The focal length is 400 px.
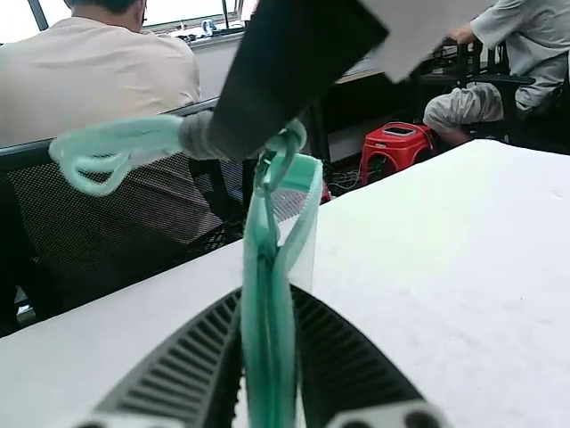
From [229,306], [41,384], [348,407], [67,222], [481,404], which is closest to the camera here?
[348,407]

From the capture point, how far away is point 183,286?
496 millimetres

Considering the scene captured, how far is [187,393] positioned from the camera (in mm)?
85

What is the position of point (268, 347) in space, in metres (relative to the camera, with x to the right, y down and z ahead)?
(-0.005, 0.035, 0.110)

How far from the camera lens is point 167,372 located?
3.52 inches

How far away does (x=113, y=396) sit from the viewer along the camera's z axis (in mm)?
81

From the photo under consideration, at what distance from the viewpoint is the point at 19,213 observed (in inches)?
24.15

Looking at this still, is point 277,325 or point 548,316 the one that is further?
point 548,316

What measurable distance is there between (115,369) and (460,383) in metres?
0.32

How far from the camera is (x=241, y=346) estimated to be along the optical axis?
0.349 feet

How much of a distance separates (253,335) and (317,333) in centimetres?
1.7

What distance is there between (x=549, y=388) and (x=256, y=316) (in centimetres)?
26.8

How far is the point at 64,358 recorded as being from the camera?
0.44m

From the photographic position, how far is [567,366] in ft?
0.94

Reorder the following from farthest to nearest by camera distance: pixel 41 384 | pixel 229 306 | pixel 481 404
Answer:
1. pixel 41 384
2. pixel 481 404
3. pixel 229 306

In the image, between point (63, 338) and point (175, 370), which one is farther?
point (63, 338)

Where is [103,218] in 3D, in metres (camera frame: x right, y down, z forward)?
(-0.297, 0.003, 0.657)

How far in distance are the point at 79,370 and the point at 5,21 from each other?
2226 mm

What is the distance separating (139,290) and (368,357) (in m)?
0.47

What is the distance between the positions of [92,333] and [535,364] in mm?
439

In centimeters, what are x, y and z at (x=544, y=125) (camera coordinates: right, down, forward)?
(104.8, -37.2, 163.7)

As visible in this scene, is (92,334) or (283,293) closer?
(283,293)

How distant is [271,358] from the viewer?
0.357ft
